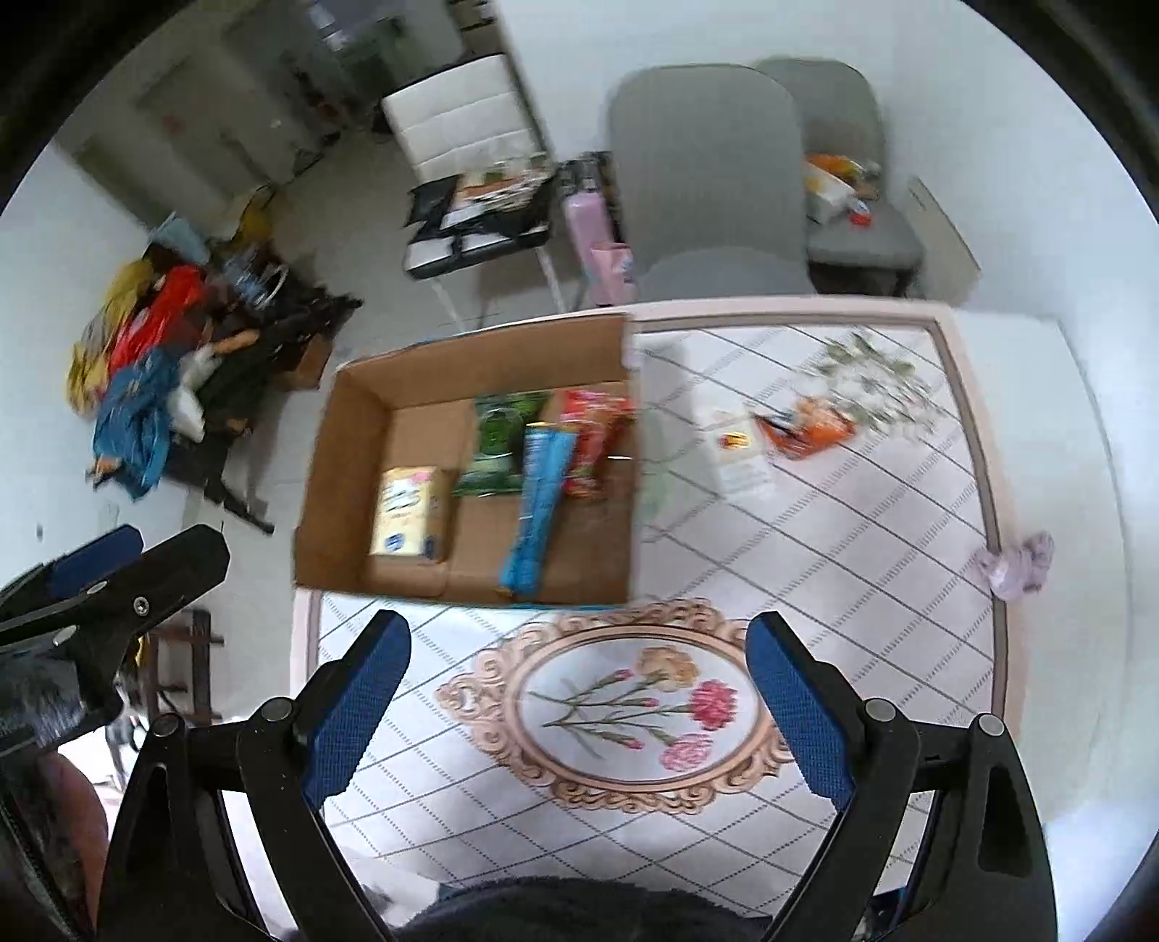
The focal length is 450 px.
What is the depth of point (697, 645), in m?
0.379
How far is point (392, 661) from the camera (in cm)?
10.0
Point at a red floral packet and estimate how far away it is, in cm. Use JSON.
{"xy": [593, 414], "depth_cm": 42.6}
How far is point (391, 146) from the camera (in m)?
2.427
